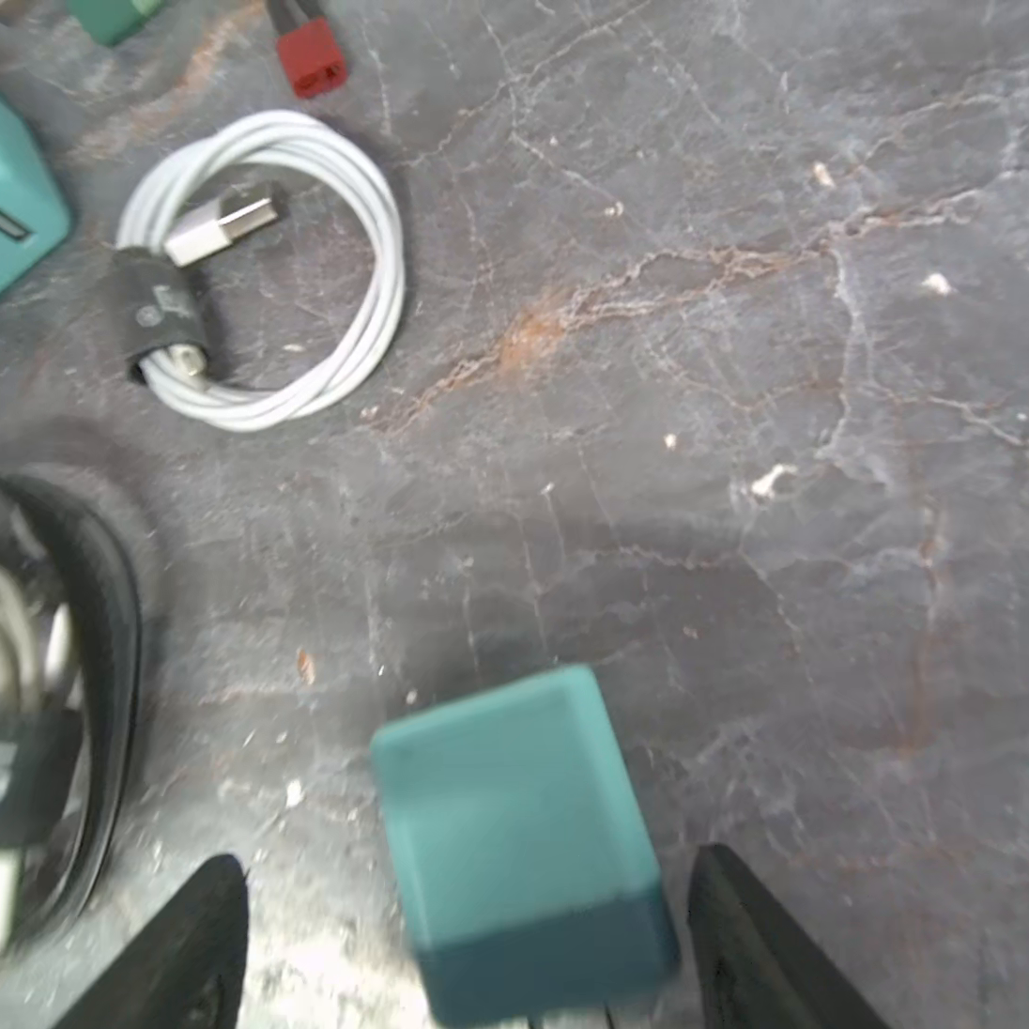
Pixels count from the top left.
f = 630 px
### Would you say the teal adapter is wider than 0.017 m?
yep

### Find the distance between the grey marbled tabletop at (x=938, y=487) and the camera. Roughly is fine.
0.12 m

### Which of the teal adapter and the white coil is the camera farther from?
the white coil

